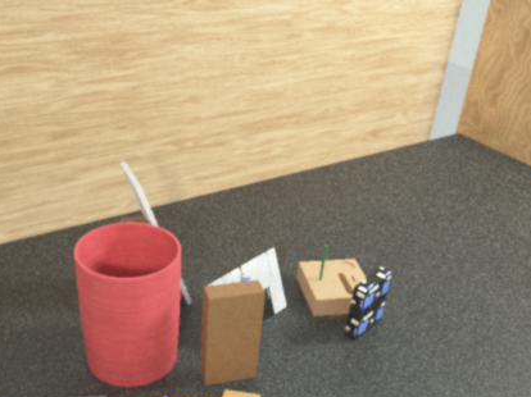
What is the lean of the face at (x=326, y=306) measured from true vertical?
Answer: 0 degrees
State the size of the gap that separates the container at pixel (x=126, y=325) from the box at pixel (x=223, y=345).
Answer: 36 mm
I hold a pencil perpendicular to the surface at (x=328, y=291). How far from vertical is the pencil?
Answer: 0 degrees
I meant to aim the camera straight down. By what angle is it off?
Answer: 62 degrees
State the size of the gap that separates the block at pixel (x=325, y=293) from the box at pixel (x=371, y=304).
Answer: 7 mm
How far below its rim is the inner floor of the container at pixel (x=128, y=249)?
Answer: 181 mm
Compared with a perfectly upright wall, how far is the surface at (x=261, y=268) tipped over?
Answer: 22 degrees
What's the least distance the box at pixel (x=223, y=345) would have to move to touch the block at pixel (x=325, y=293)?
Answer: 159 mm
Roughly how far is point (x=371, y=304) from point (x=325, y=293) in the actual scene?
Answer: 85 mm
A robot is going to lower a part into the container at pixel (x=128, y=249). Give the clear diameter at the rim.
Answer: 130 mm
